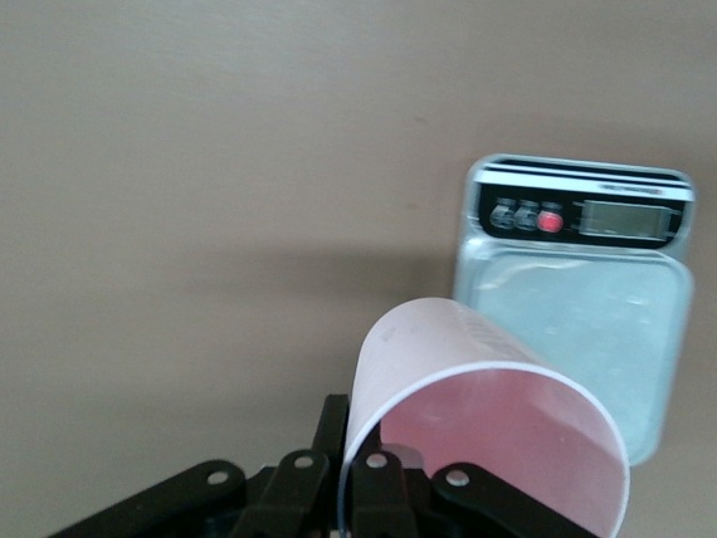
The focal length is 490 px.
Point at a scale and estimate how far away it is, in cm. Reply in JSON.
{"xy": [572, 245], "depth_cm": 29.7}
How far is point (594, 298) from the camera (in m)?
0.303
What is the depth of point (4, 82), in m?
0.270
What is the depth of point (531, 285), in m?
0.298
